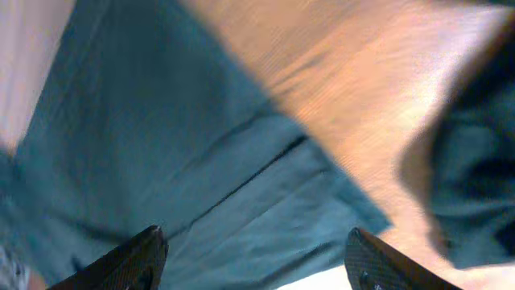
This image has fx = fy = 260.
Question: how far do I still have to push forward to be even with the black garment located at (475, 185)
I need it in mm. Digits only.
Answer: 89

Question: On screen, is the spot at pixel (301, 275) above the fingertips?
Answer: no

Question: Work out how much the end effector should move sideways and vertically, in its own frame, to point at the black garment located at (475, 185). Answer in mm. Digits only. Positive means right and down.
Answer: (161, 35)

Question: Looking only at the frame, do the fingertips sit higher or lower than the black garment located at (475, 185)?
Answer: lower

